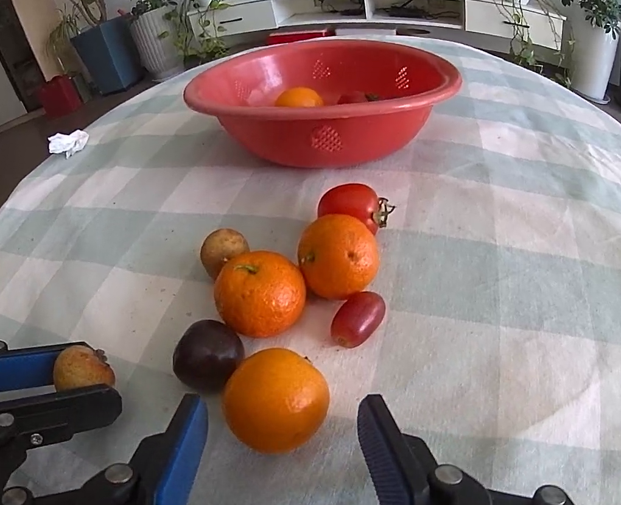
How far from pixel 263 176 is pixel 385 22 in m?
1.865

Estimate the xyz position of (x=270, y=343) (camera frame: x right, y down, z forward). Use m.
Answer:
(-0.018, 0.040, 0.159)

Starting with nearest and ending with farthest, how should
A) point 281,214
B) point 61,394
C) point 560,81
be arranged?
point 61,394 < point 281,214 < point 560,81

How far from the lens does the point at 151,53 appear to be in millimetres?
1930

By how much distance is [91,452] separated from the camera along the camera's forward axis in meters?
0.123

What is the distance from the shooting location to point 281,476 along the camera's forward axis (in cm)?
11.5

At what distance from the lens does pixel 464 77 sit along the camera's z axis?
1.223 ft

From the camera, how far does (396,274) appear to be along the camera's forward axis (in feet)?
0.587

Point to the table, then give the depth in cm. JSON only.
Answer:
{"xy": [552, 264], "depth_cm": 17.2}

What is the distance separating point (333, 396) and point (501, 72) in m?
0.446

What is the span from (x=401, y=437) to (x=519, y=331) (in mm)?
97

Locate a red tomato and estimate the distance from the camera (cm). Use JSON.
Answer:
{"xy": [349, 205], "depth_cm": 18.1}

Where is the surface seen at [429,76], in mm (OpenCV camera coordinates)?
(92, -137, 254)

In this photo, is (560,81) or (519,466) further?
(560,81)

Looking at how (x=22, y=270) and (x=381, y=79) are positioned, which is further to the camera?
(x=381, y=79)

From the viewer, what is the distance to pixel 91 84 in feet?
7.513

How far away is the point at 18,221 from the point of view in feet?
0.896

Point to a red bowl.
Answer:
(425, 113)

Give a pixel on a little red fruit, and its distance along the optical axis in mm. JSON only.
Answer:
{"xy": [358, 317], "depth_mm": 148}

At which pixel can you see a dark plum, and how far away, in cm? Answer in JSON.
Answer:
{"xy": [209, 354], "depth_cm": 13.6}

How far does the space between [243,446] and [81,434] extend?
0.078 metres

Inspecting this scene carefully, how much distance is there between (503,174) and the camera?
0.229 meters
